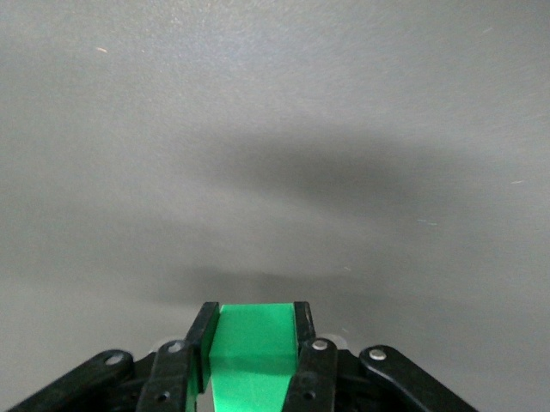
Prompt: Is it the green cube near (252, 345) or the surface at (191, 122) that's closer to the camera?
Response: the green cube near (252, 345)

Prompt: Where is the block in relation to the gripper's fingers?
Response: The block is between the two gripper fingers.

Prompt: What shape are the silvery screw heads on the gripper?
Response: Round

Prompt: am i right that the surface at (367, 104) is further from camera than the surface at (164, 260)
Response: no

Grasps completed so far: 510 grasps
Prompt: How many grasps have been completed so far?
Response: So far, 510 grasps have been completed.

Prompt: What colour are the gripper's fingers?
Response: Black

